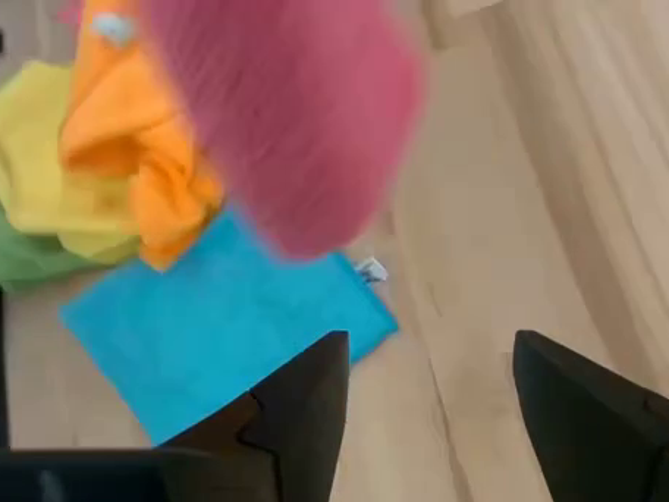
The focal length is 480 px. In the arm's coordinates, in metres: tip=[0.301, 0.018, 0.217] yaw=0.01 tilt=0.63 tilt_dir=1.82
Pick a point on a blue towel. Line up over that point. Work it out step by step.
Blue towel: at (187, 330)
Going straight down, the gripper lands at: (468, 374)
Offset right in the picture: about -0.207 m
Offset up in the picture: about 0.031 m
Picture right, in the arm's axes = (cos(yaw), sin(yaw)) = (cos(0.01), sin(0.01)) = (1.000, 0.010)
Picture up, in the arm's axes = (-sin(yaw), cos(yaw)) = (-0.010, 1.000)
Move = offset right * picture right + offset up * picture up = -0.207 * (1.000, 0.010) + 0.031 * (-0.010, 1.000) = (-0.207, 0.029) m
Goal = tip + move = (0.301, 0.018) + (-0.207, 0.029) = (0.094, 0.047) m
Distance to move = sqrt((-0.207)^2 + 0.029^2) = 0.209 m
Lined up before moving (within 0.02 m)? 0.209 >= 0.02, so no
